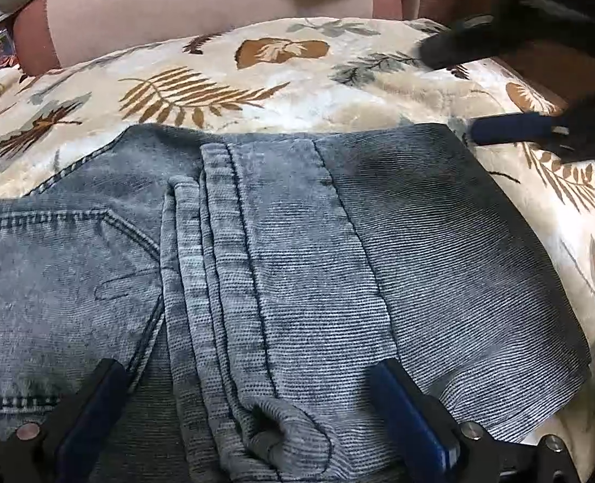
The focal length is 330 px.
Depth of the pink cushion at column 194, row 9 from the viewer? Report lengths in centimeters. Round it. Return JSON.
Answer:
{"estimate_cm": 46}
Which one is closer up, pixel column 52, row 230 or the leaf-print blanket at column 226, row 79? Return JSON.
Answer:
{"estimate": "pixel column 52, row 230"}
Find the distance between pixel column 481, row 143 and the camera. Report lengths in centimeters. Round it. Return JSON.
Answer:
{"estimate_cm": 17}
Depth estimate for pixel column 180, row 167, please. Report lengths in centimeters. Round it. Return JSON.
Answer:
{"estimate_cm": 18}
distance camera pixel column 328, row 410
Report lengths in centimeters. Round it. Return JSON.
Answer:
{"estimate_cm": 10}
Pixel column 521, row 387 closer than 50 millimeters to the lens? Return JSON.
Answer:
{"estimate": false}
